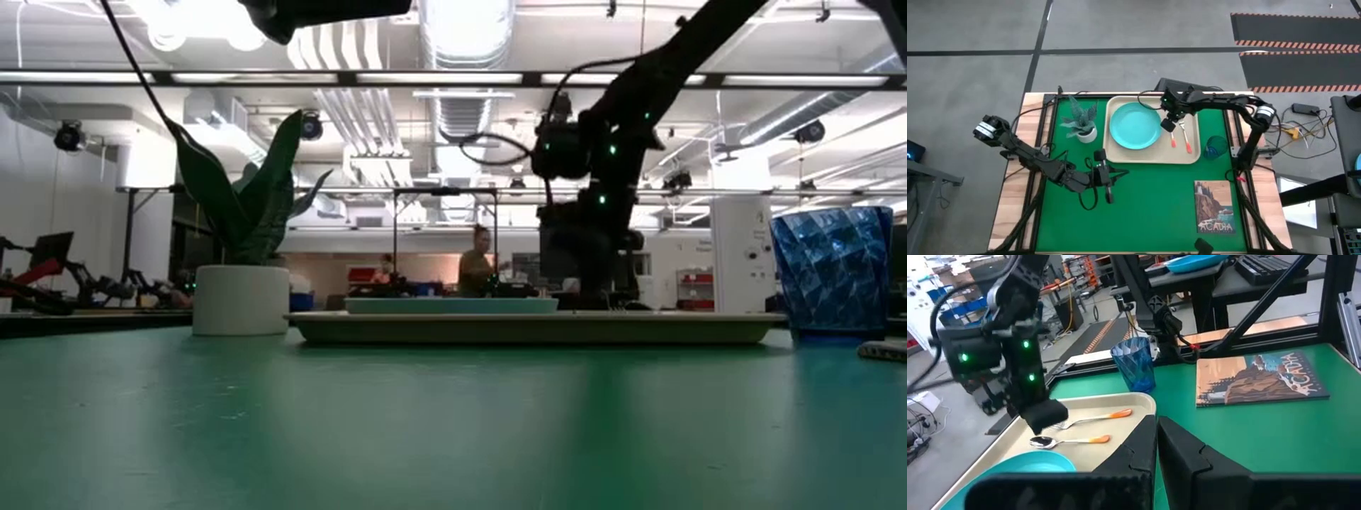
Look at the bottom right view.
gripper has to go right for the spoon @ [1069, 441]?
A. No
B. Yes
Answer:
A
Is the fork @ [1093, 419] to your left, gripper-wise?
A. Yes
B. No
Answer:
A
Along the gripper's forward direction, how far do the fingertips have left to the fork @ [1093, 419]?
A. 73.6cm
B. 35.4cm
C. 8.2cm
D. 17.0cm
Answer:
B
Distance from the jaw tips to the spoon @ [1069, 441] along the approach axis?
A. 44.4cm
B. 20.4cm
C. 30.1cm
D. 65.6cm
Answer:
C
